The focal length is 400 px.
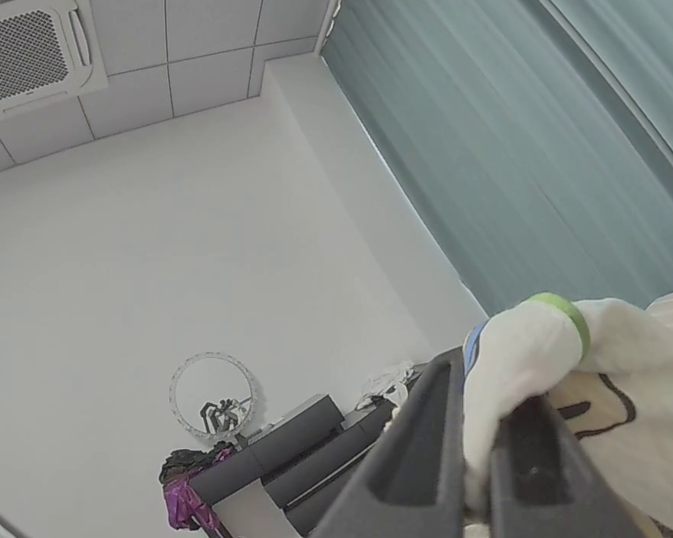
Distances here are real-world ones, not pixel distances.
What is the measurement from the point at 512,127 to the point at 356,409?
6.265 ft

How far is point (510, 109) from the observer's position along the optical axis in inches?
63.51

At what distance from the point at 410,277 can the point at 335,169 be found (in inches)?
34.25

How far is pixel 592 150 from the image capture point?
4.416 ft

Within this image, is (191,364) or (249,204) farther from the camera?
(249,204)

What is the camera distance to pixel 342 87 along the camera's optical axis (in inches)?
111.72

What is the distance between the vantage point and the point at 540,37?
1.286 meters

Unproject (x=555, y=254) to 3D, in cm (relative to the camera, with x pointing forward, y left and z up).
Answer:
(181.6, -108.2, 2.6)

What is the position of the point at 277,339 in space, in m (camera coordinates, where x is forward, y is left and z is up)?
(2.630, 0.374, -0.439)

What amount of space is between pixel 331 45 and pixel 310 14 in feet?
1.015

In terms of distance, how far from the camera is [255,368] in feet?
8.413

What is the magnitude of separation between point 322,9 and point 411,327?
2258 millimetres

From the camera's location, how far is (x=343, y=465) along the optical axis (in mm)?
2181

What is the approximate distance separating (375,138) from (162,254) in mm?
1626

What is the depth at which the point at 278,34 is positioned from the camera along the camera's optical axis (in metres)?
2.550

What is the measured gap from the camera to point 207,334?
2.564 m

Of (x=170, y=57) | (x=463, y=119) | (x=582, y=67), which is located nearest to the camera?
(x=582, y=67)

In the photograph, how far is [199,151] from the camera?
9.466 feet

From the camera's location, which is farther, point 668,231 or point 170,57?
point 170,57

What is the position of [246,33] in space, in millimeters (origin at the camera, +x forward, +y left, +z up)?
(2417, 692, 1506)

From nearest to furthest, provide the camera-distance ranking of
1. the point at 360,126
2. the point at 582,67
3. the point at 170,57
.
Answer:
the point at 582,67
the point at 170,57
the point at 360,126

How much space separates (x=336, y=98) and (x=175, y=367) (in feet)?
6.862

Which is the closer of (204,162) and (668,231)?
(668,231)
